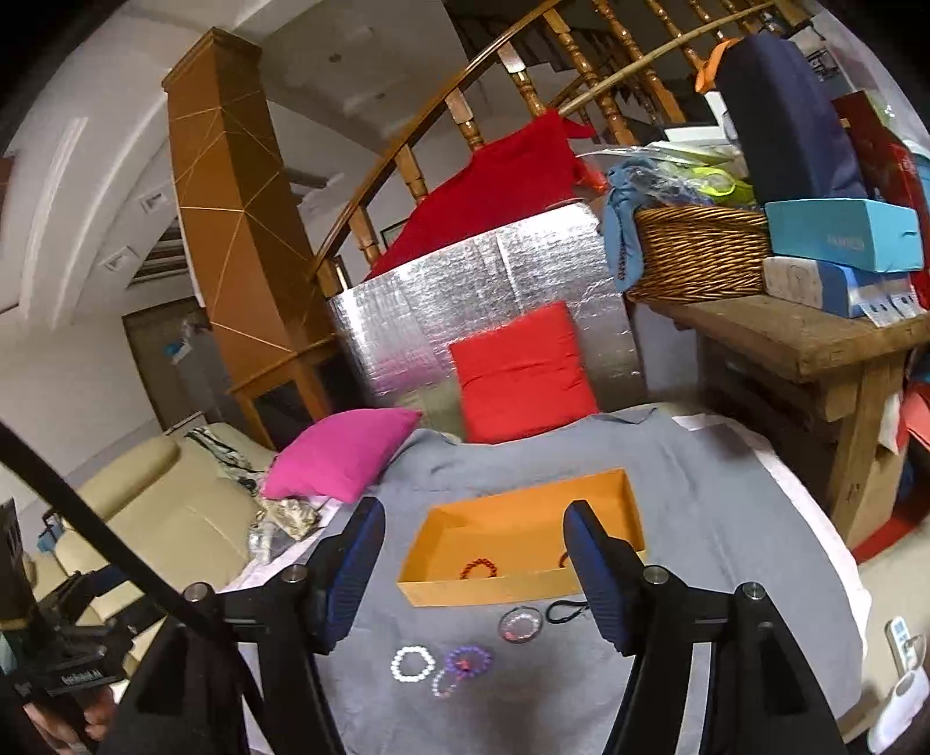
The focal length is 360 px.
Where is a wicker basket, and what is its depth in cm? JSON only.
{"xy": [698, 252], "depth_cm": 58.4}
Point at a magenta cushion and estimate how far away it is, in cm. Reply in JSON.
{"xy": [337, 457], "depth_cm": 83.3}
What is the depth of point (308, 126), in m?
2.165
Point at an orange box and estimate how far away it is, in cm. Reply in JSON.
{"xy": [515, 531], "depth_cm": 60.9}
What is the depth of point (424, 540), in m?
0.608
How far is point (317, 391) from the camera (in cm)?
118.3
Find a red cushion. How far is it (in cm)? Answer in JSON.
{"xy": [521, 373], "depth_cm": 108.3}
